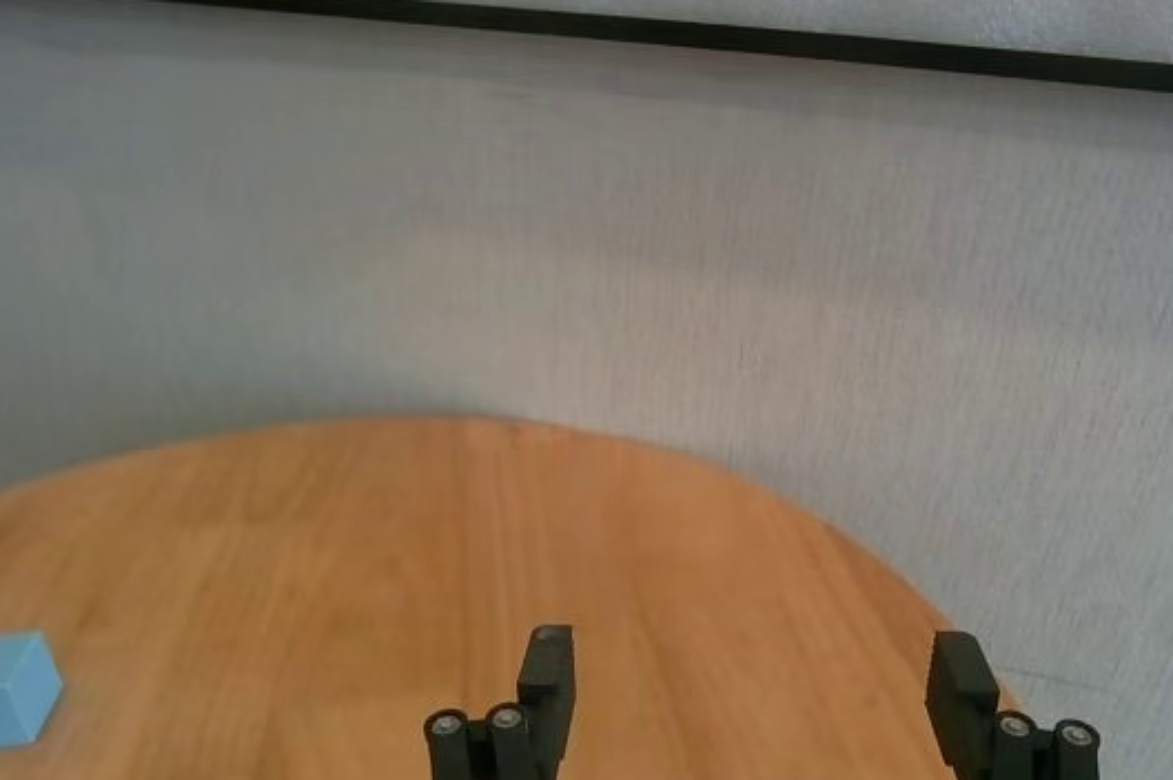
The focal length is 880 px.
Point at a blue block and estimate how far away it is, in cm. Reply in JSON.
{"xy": [18, 670], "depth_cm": 32.6}
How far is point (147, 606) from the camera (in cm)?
40.3
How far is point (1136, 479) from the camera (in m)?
0.479
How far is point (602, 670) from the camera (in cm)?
38.2
